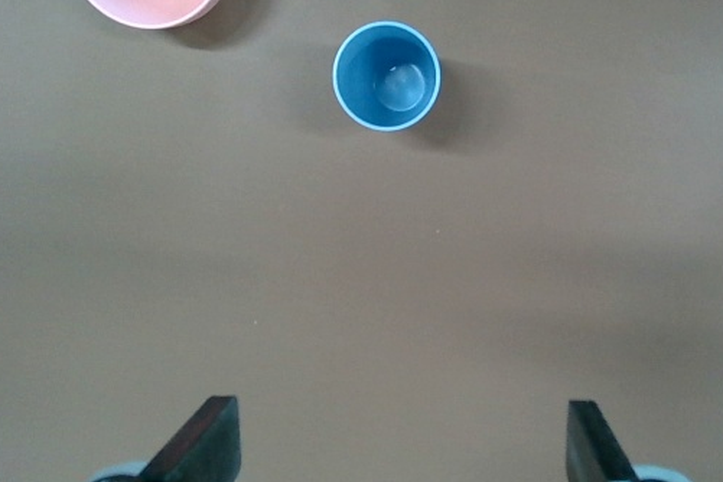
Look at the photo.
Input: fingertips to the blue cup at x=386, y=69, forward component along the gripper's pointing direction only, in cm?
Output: approx. 36.8cm
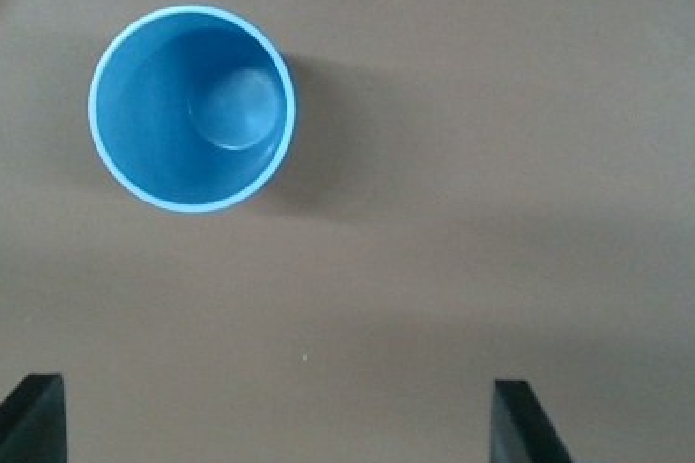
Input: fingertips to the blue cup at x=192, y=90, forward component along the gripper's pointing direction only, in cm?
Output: approx. 22.5cm
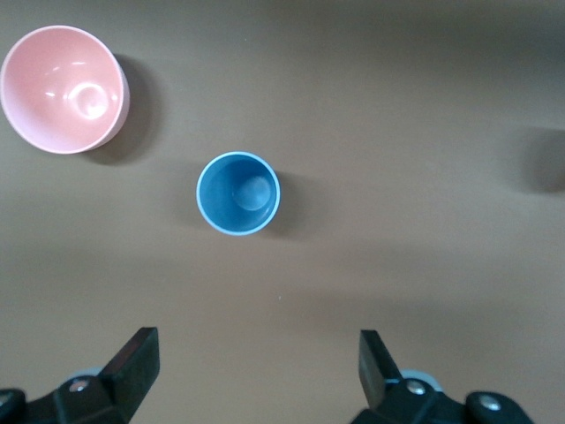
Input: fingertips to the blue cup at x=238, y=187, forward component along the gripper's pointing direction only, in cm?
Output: approx. 27.3cm
